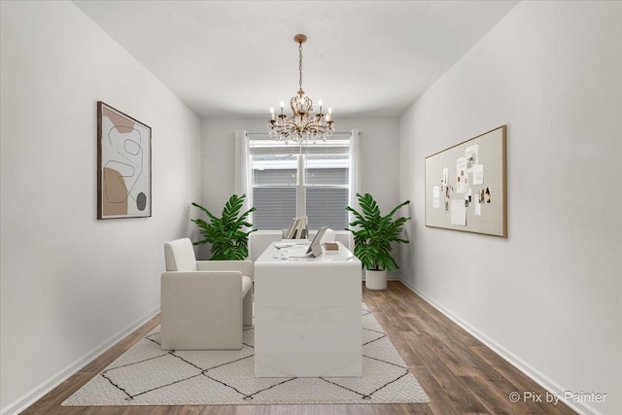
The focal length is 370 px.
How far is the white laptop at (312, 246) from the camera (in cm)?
266.0
